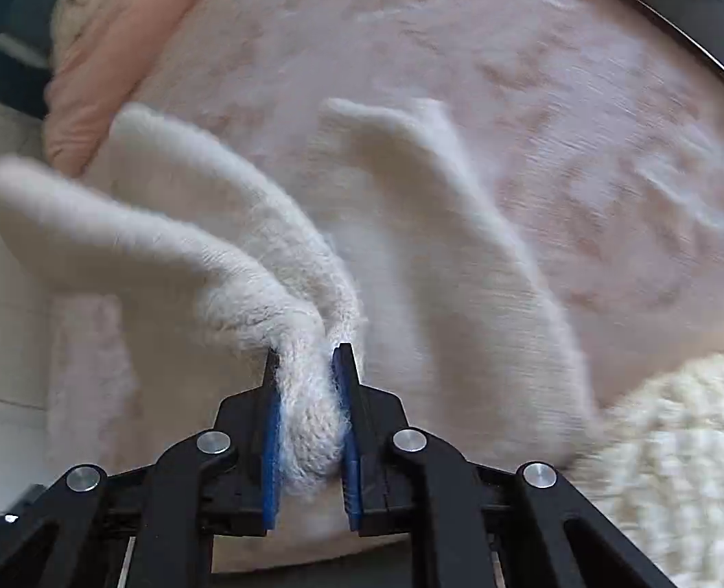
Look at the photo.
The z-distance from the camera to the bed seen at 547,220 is 19 centimetres.
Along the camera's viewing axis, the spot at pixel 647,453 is 13 centimetres out.
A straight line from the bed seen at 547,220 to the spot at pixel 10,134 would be 242 centimetres long.
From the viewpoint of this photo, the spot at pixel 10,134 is 151 centimetres away.
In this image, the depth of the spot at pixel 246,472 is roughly 7 centimetres.
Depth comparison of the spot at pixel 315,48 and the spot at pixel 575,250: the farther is the spot at pixel 315,48.
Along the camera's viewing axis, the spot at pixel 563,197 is 19 centimetres out.
